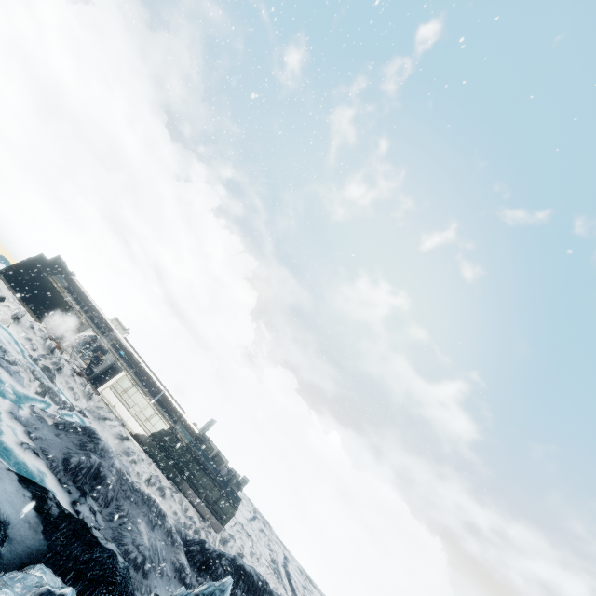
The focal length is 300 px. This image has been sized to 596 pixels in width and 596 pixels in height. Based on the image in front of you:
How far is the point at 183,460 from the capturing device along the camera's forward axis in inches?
1172

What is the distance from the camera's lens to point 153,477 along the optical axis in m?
25.5

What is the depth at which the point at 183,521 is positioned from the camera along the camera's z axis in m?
25.4

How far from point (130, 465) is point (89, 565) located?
57.2 ft

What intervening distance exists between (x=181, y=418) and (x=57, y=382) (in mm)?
13231

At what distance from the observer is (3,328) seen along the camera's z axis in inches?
838

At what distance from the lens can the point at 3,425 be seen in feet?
39.0

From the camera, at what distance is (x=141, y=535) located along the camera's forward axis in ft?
44.1

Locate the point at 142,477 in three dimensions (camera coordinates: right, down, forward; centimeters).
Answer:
(-1219, 1409, 2342)

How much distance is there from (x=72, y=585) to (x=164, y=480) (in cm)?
2325

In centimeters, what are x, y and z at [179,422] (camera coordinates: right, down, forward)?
(-1253, 1312, 3145)

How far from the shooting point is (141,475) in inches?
917

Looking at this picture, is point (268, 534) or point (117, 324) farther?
point (268, 534)

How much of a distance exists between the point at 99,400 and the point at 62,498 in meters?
18.3

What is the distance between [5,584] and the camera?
584 centimetres

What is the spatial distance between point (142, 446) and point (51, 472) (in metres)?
18.5

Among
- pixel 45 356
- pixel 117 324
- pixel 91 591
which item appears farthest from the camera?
pixel 117 324

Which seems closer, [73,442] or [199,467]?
[73,442]

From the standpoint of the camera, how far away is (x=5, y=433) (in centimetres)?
1150

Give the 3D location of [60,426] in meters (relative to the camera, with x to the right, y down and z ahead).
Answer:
(-11.91, 6.44, 14.98)

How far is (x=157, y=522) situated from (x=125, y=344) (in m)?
21.5

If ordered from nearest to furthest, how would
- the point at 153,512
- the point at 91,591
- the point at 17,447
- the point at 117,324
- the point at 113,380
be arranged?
1. the point at 91,591
2. the point at 17,447
3. the point at 153,512
4. the point at 113,380
5. the point at 117,324

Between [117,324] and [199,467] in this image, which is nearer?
[199,467]
